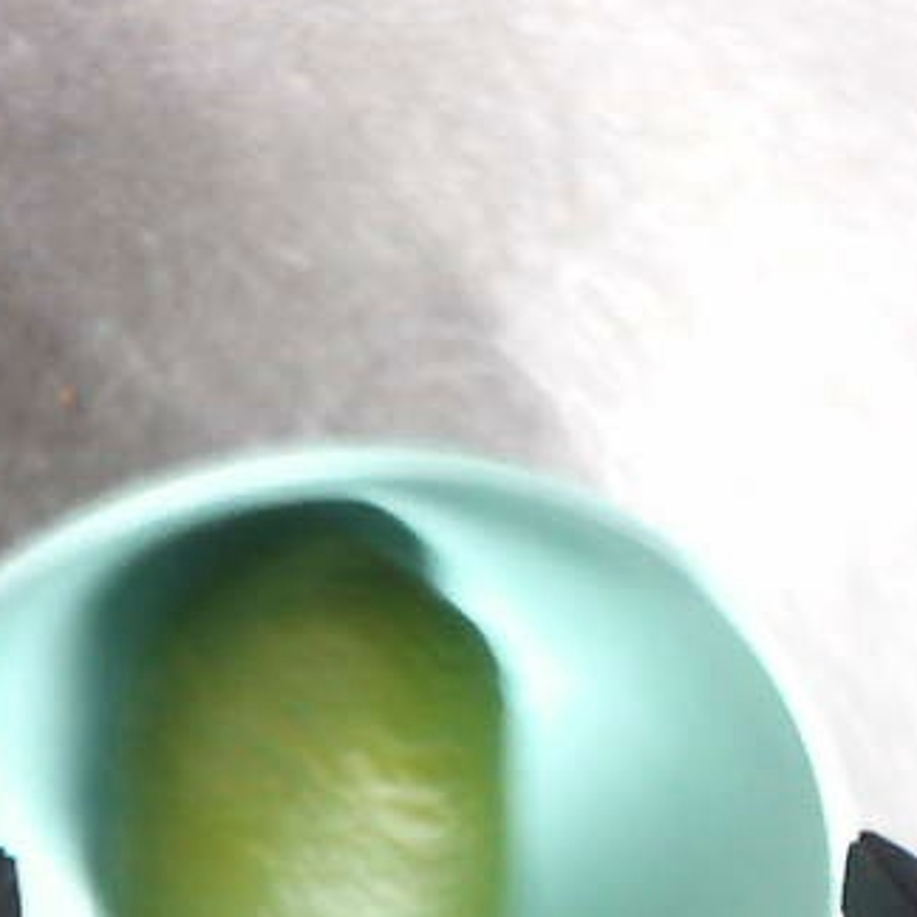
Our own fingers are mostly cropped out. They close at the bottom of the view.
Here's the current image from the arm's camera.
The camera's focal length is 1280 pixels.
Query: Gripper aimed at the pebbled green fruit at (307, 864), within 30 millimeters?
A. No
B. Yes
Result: B
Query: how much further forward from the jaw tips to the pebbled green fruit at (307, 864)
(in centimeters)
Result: 1.8 centimeters
